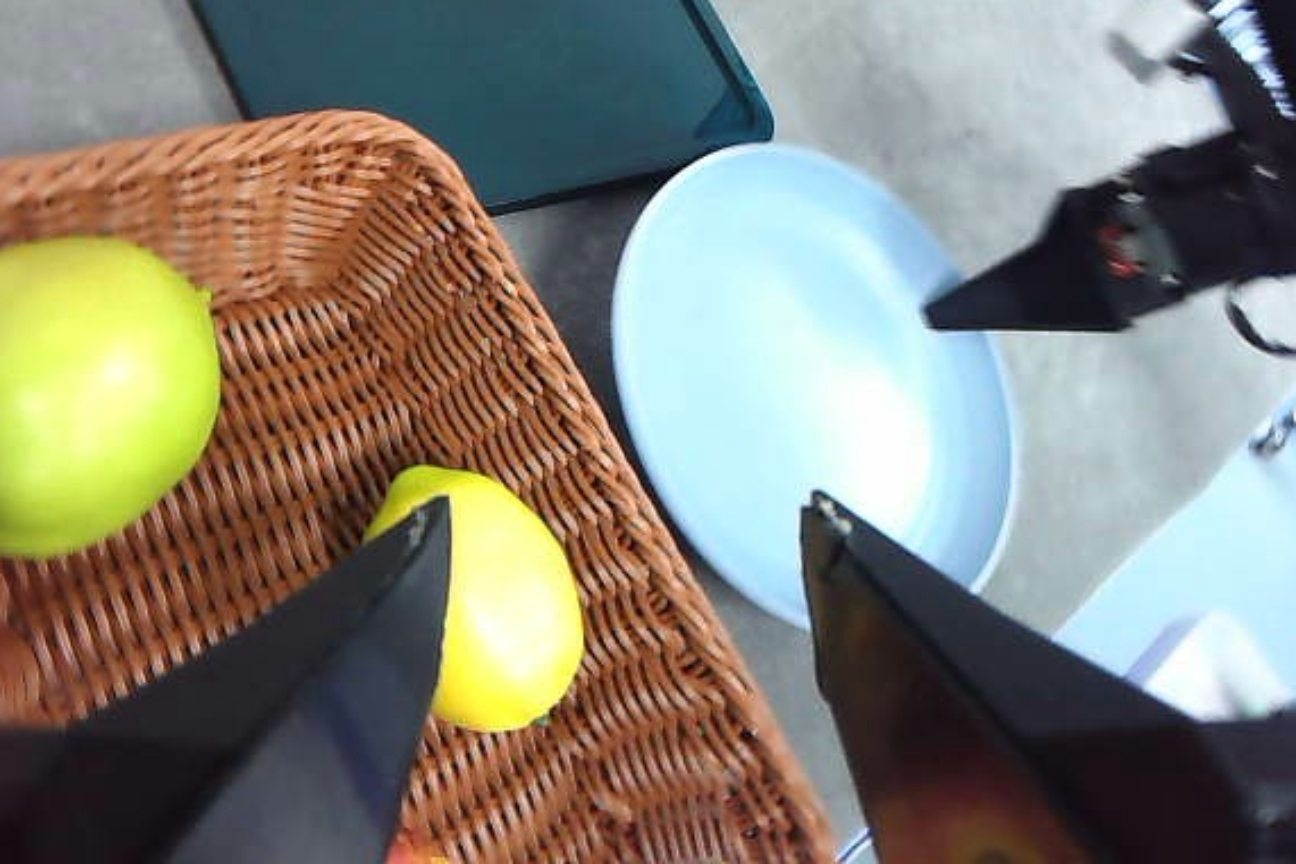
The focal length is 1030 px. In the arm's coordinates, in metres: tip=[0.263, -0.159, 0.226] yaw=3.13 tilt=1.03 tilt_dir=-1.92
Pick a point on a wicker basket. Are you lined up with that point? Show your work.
Wicker basket: pixel (180, 182)
Where the gripper would land if it went straight down: (260, 793)
Gap right in the picture ≈ -0.065 m
Gap up in the picture ≈ 0.150 m
Picture right, in the arm's axes = (cos(yaw), sin(yaw)) = (cos(3.13), sin(3.13)) = (-1.000, 0.012)
Picture up, in the arm's axes = (-sin(yaw), cos(yaw)) = (-0.012, -1.000)
Move = gap right × picture right + gap up × picture up = -0.065 × (-1.000, 0.012) + 0.150 × (-0.012, -1.000) = (0.063, -0.151) m
New position = tip + move = (0.263, -0.159) + (0.063, -0.151) = (0.326, -0.310) m
Length of the move = √(0.063² + (-0.151)²) = 0.164 m
Lined up (within 0.02 m)? 0.164 ≥ 0.02, so no
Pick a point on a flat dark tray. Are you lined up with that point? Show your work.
Flat dark tray: pixel (468, 37)
Where the gripper would land if it went straight down: (260, 793)
Gap right in the picture ≈ 0.029 m
Gap up in the picture ≈ 0.313 m
Picture right, in the arm's axes = (cos(yaw), sin(yaw)) = (cos(3.13), sin(3.13)) = (-1.000, 0.012)
Picture up, in the arm's axes = (-sin(yaw), cos(yaw)) = (-0.012, -1.000)
Move = gap right × picture right + gap up × picture up = 0.029 × (-1.000, 0.012) + 0.313 × (-0.012, -1.000) = (-0.033, -0.313) m
New position = tip + move = (0.263, -0.159) + (-0.033, -0.313) = (0.230, -0.472) m
Length of the move = √((-0.033)² + (-0.313)²) = 0.315 m
Lined up (within 0.02 m)? 0.315 ≥ 0.02, so no
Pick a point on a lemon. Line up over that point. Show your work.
Lemon: pixel (486, 606)
Where the gripper would land if it went straight down: (260, 793)
Gap right in the picture ≈ 0.039 m
Gap up in the picture ≈ 0.039 m
Picture right, in the arm's axes = (cos(yaw), sin(yaw)) = (cos(3.13), sin(3.13)) = (-1.000, 0.012)
Picture up, in the arm's axes = (-sin(yaw), cos(yaw)) = (-0.012, -1.000)
Move = gap right × picture right + gap up × picture up = 0.039 × (-1.000, 0.012) + 0.039 × (-0.012, -1.000) = (-0.039, -0.039) m
New position = tip + move = (0.263, -0.159) + (-0.039, -0.039) = (0.224, -0.198) m
Length of the move = √((-0.039)² + (-0.039)²) = 0.055 m
Lined up before the move (within 0.02 m)? 0.055 ≥ 0.02, so no
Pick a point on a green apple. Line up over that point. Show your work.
Green apple: pixel (46, 391)
Where the gripper would land if it went straight down: (260, 793)
Gap right in the picture ≈ -0.078 m
Gap up in the picture ≈ 0.066 m
Picture right, in the arm's axes = (cos(yaw), sin(yaw)) = (cos(3.13), sin(3.13)) = (-1.000, 0.012)
Picture up, in the arm's axes = (-sin(yaw), cos(yaw)) = (-0.012, -1.000)
Move = gap right × picture right + gap up × picture up = -0.078 × (-1.000, 0.012) + 0.066 × (-0.012, -1.000) = (0.077, -0.067) m
New position = tip + move = (0.263, -0.159) + (0.077, -0.067) = (0.340, -0.226) m
Length of the move = √(0.077² + (-0.067)²) = 0.102 m
Lined up before the move (within 0.02 m)? 0.102 ≥ 0.02, so no
